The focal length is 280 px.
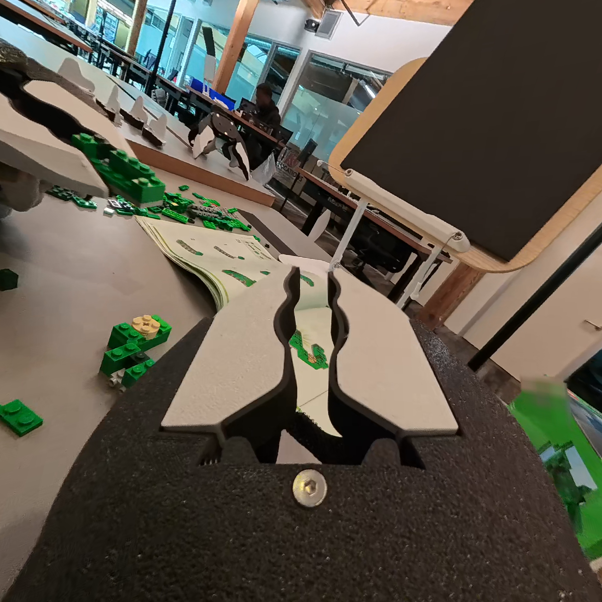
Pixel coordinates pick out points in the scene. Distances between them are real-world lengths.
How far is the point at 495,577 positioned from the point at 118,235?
34.2cm

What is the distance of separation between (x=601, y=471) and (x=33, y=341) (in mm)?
388

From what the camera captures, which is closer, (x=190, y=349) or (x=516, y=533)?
(x=516, y=533)

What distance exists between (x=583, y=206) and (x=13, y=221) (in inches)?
21.13

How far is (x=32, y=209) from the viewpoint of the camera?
259mm

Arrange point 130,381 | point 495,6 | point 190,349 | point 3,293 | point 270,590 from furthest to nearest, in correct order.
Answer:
point 495,6, point 3,293, point 130,381, point 190,349, point 270,590

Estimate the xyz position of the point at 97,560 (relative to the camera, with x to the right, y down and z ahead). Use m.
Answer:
(-0.029, 0.037, 0.044)

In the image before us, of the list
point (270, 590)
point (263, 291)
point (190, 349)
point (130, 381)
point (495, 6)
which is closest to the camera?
point (270, 590)

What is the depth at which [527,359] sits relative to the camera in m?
3.02

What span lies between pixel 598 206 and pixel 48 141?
4042 millimetres

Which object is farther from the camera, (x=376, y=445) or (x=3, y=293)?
(x=3, y=293)

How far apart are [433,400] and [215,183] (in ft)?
2.20

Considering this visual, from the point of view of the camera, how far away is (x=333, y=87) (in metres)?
4.70

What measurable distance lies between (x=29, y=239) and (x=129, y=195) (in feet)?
0.44

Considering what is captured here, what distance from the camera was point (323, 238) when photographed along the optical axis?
4.12 meters

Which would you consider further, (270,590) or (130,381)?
(130,381)

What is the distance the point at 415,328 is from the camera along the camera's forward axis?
0.294 feet

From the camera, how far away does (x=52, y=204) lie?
27.9cm

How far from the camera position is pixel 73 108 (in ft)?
0.58

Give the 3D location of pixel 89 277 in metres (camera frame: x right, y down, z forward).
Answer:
(-0.160, -0.019, 0.224)

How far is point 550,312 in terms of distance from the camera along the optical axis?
2875 mm

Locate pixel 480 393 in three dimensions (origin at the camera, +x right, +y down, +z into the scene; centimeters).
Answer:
(4.5, 2.3, 6.9)

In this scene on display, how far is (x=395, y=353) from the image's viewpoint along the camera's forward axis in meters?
0.08
